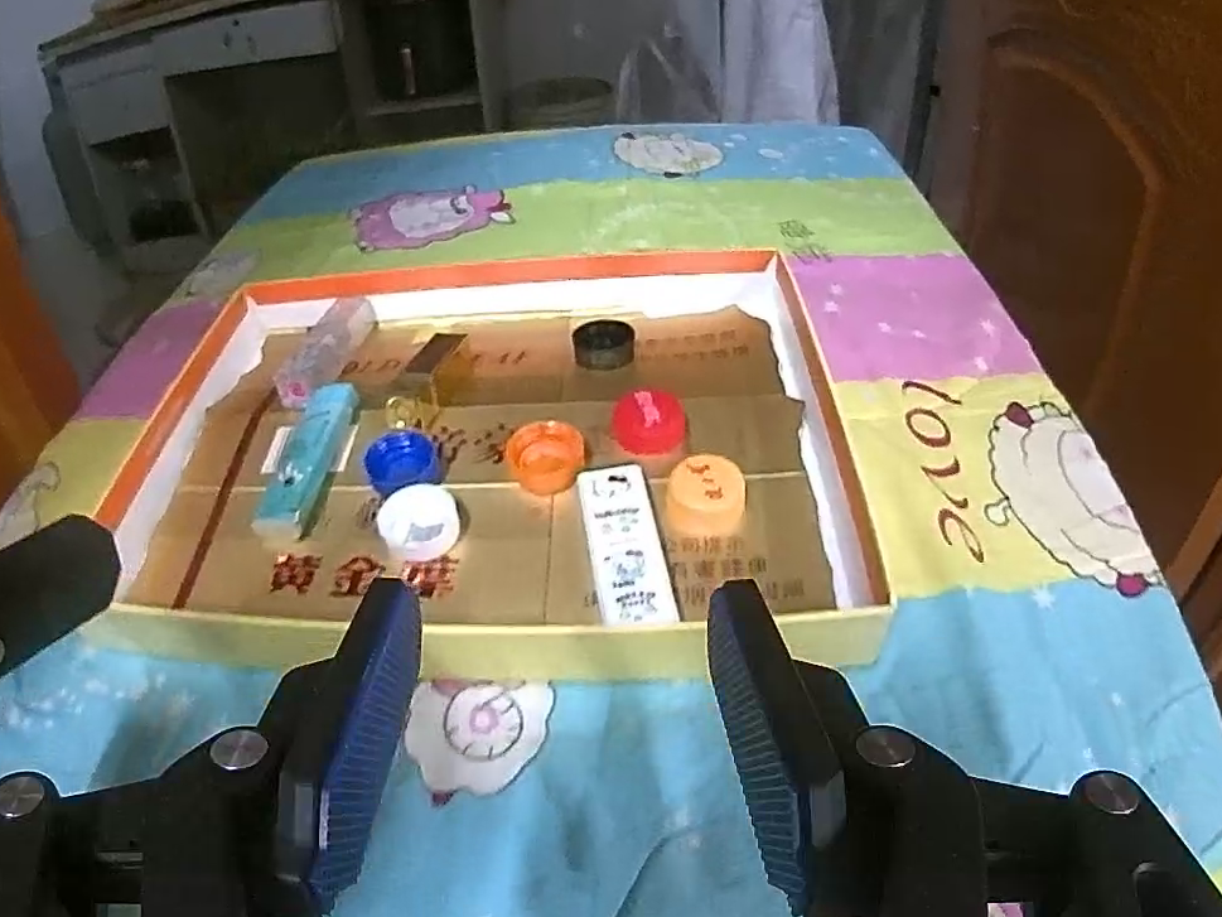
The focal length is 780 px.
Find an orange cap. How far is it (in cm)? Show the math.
Location: (706, 491)
Edges: (706, 454), (706, 535)
Span in the image = 535 − 454 = 81 px
Physical span ≈ 3.2 cm
Depth = focal length × physical span ÷ span in the image = 780 × 3.2 ÷ 81 = 30.8 cm
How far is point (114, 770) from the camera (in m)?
0.22
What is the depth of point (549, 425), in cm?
32.1
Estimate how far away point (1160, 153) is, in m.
0.52
